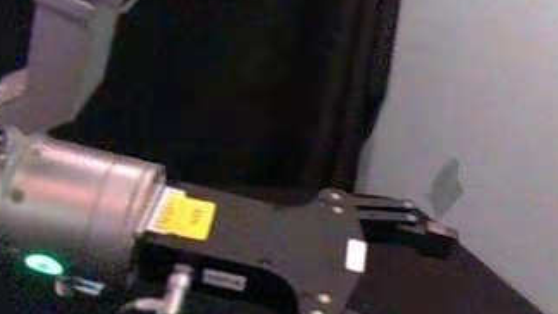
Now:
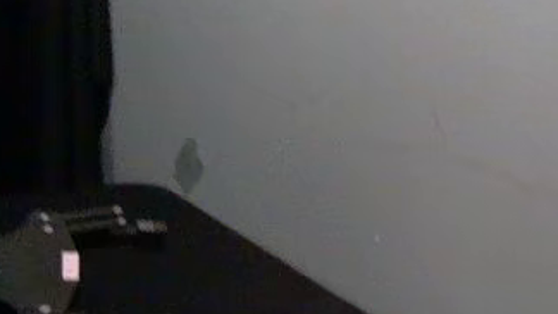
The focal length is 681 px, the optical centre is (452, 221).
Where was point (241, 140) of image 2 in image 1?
[513, 165]
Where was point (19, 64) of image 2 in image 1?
[306, 66]
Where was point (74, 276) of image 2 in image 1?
[359, 269]
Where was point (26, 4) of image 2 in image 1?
[325, 10]
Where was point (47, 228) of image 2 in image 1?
[337, 209]
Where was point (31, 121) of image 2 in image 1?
[305, 122]
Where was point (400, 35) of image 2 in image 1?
out of view
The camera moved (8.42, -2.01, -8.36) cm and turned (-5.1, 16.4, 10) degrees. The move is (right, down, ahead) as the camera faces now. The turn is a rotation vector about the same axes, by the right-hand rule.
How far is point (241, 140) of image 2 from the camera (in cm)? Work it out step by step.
In image 1: (513, 165)
Lens distortion: small
Corrected for the turn = (513, 165) rotated by (5.1, -16.4, -10) degrees = (300, 109)
Disparity in x = 300 - 241 = 59 px
Pixels from centre = 300 - 452 = -152 px
Depth = (focal length × move right - pixels from centre × move ahead) / disparity = (681 × 8.42 - (-152) × (-8.36)) / 59 = (5734.02 - 1270.72) / 59 = 4463.3 / 59 = 75.6 cm
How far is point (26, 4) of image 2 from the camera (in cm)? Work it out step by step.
In image 1: (325, 10)
Lens distortion: too large to triangulate
Depth by eye ≈ 85.7 cm
